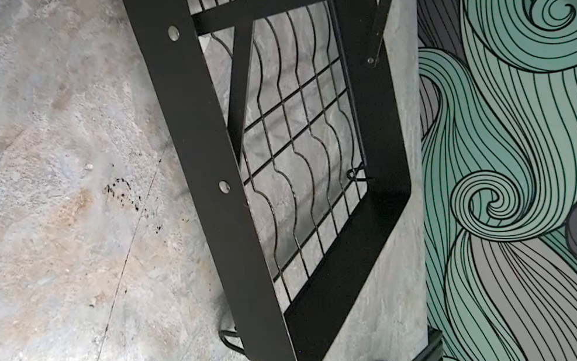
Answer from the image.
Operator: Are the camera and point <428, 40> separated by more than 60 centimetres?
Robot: Yes
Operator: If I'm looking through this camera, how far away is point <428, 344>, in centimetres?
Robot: 79.6
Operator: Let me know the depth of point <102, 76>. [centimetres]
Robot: 23.2
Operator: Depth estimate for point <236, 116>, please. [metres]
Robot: 0.234
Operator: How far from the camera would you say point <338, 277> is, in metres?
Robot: 0.404
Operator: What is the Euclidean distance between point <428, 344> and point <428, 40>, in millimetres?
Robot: 515
